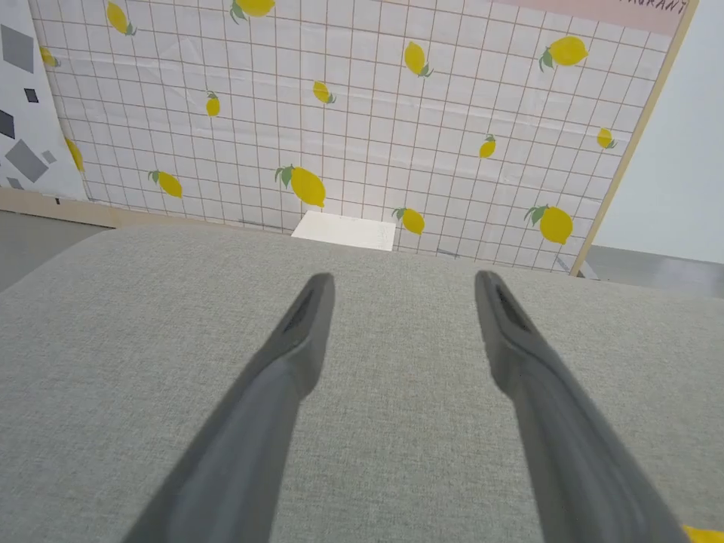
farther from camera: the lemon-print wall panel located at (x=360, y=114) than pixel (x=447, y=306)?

yes

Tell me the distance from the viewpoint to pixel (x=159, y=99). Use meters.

0.809 m

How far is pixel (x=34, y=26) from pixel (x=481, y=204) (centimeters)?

102.0 cm

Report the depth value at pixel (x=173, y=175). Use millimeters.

914 mm

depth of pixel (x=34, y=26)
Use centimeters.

75.1 cm

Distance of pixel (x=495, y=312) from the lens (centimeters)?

9.3 cm

